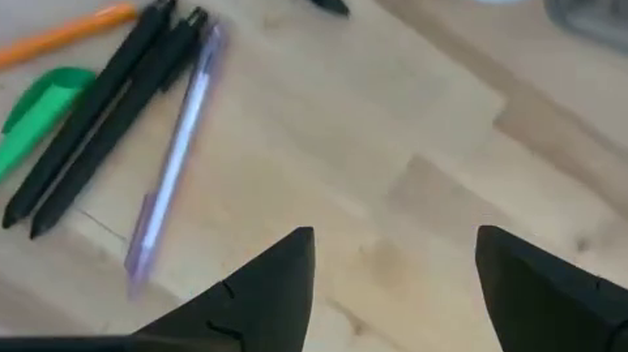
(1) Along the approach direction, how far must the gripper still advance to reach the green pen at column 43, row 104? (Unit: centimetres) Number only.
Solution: 10.1
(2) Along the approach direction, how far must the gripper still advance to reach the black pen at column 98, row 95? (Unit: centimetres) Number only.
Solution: 10.1
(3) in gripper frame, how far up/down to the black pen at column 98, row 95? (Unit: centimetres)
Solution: 2.3 up
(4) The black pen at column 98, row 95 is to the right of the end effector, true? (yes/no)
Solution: no
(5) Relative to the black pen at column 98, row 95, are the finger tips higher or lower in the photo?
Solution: lower
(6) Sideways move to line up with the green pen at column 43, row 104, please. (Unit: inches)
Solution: 6.4 left
